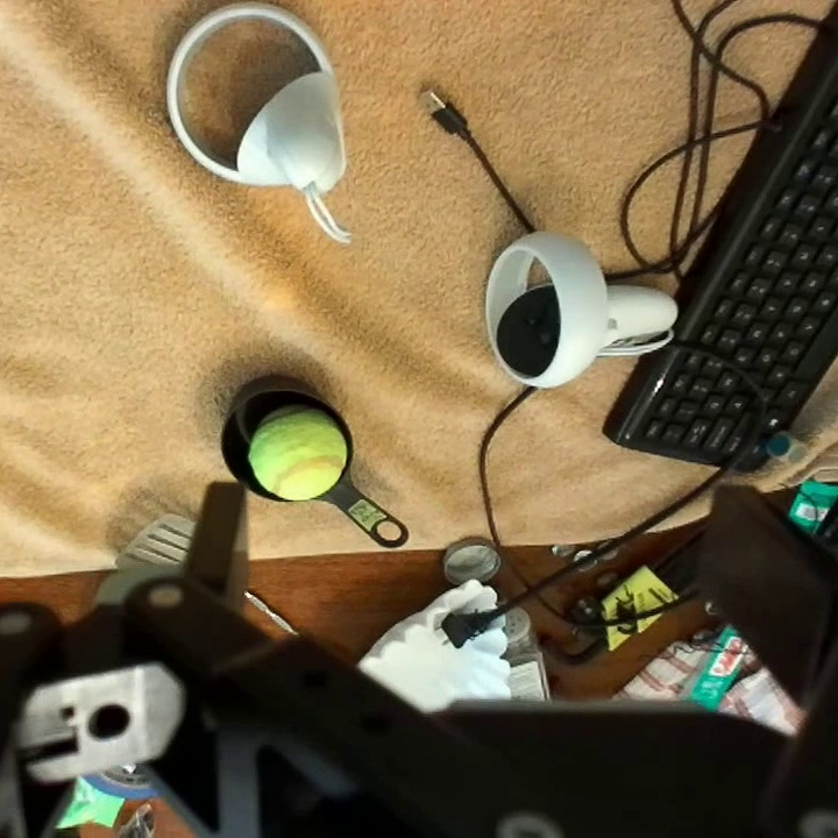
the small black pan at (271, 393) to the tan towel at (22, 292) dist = 167 mm
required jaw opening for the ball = 63 mm
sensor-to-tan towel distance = 524 mm
